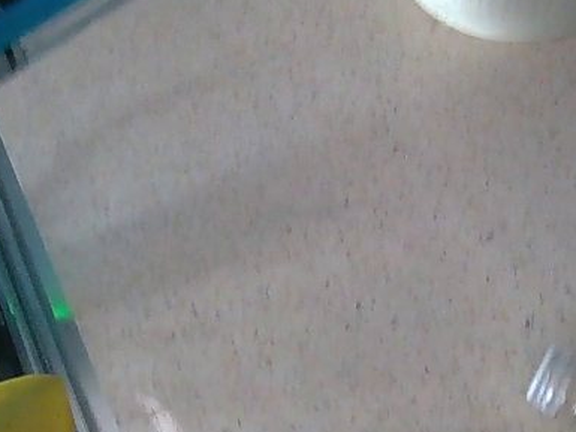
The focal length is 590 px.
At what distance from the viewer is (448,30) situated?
1.557 ft

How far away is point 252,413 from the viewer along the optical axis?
0.411 m

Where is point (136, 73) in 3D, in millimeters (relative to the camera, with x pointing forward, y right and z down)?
(541, -139, -131)

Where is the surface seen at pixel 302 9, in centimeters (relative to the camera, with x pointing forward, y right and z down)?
(51.9, 1.4, -18.6)

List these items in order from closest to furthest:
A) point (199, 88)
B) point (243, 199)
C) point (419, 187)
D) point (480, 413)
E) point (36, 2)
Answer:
point (480, 413) < point (419, 187) < point (243, 199) < point (199, 88) < point (36, 2)

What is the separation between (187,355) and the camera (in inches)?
17.20

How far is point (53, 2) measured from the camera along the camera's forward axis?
0.635m

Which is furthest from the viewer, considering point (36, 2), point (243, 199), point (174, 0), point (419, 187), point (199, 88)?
point (36, 2)

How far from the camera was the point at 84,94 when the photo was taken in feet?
1.798

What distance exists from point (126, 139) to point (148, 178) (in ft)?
0.156

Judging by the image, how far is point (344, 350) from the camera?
409mm

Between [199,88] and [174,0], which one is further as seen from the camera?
[174,0]

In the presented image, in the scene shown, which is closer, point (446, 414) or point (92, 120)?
point (446, 414)

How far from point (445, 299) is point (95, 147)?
0.327 metres

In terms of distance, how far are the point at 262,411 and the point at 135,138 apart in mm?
257

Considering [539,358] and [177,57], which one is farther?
[177,57]

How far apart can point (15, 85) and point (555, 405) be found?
21.14 inches

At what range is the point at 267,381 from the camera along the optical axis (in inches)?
16.37

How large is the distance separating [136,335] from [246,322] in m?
0.086

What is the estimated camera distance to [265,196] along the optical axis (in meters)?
0.465

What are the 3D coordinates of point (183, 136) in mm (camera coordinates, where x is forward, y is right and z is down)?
(505, -89, -68)

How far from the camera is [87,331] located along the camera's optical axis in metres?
0.464

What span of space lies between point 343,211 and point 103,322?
203 mm
